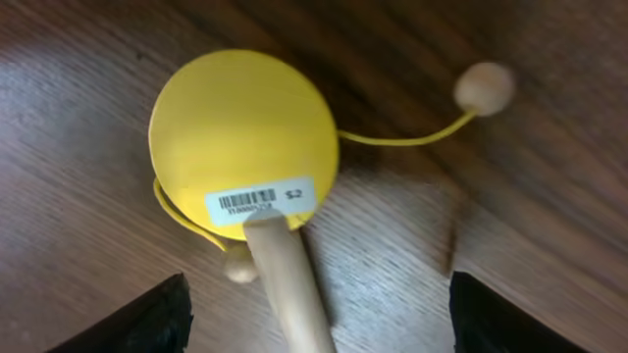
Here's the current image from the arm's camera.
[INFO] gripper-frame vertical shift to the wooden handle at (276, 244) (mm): 16 up
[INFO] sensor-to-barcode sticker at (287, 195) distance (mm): 87
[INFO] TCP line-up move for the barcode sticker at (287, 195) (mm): 6 to the left / 30 up
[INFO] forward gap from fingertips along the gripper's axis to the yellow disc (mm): 7
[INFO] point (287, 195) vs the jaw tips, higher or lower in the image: higher
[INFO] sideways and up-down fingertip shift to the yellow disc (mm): 17 to the left / 46 up
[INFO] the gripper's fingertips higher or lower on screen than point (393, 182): lower
